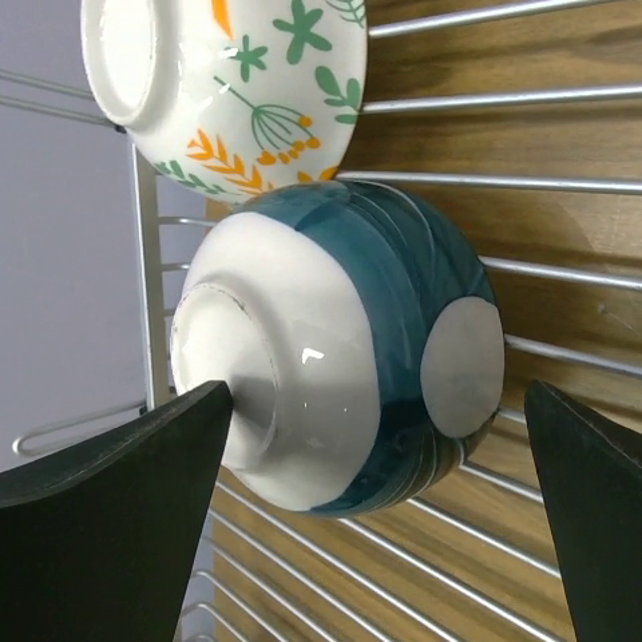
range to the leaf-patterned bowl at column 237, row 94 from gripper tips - 10.2 cm.
